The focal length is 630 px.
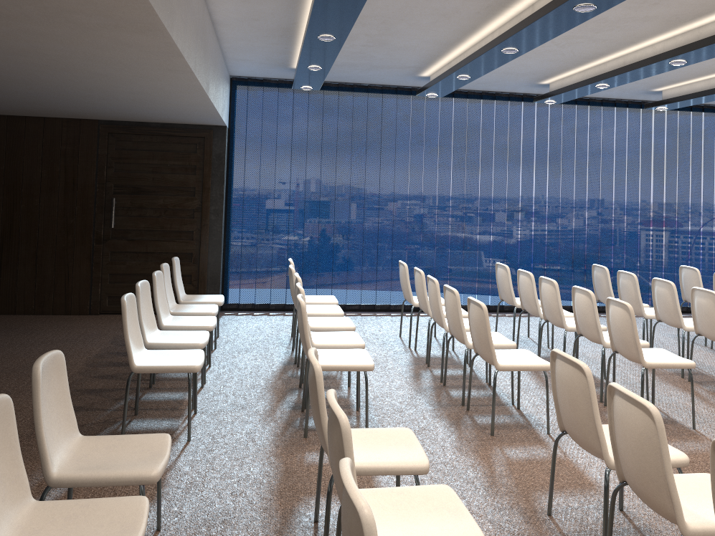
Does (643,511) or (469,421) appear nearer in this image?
(643,511)

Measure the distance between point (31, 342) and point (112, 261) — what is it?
1.66 meters

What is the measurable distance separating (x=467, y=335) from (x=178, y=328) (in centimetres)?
244

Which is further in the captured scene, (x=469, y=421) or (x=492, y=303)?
(x=492, y=303)

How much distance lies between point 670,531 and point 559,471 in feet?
2.44

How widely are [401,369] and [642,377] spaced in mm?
2165

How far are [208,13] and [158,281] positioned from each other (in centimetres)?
239

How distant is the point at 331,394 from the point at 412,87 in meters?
6.93

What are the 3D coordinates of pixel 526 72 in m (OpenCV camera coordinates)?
(2.03, -2.32, 7.26)

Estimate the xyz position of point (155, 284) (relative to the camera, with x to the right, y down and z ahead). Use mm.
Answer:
(-1705, 134, 5395)

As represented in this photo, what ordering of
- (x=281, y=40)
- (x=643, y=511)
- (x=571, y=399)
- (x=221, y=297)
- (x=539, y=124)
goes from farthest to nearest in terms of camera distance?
(x=539, y=124) → (x=221, y=297) → (x=281, y=40) → (x=643, y=511) → (x=571, y=399)

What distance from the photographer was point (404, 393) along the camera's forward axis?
5399 millimetres

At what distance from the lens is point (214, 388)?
5383 mm

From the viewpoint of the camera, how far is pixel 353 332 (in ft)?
17.7

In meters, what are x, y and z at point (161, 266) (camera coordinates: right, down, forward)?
(-1.86, -0.02, 6.01)

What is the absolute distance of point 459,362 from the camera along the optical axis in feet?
21.1

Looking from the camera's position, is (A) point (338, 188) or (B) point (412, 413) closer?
(B) point (412, 413)

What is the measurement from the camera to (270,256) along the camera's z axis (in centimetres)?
856

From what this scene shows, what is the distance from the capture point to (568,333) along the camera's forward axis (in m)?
7.93

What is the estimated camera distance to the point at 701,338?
7899 mm

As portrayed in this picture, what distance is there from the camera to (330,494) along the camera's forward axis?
9.29 ft

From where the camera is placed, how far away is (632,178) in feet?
30.0

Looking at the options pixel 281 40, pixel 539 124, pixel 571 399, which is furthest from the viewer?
pixel 539 124
